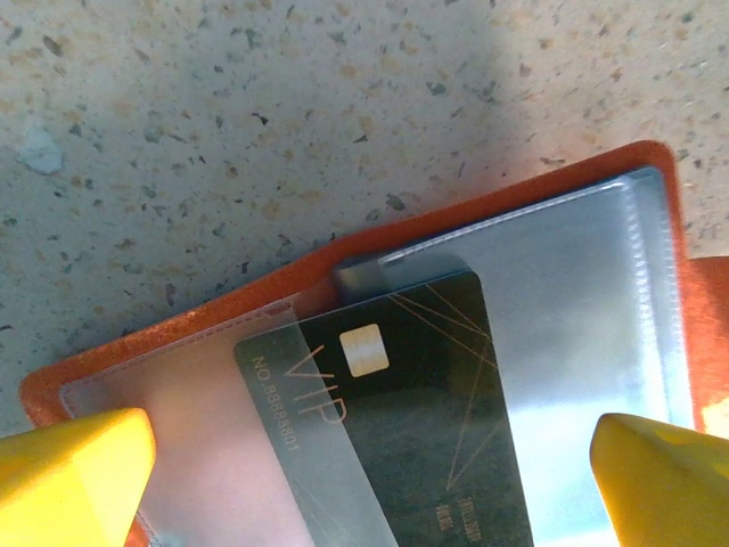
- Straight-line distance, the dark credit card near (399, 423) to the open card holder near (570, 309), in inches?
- 1.8 inches.
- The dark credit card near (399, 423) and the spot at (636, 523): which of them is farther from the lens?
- The dark credit card near (399, 423).
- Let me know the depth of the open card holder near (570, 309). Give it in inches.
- 3.9 inches.
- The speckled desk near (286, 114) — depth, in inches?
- 3.7 inches.
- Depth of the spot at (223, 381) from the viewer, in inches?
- 3.8 inches.
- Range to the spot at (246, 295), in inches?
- 3.6 inches.
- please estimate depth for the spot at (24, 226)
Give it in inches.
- 3.5 inches.
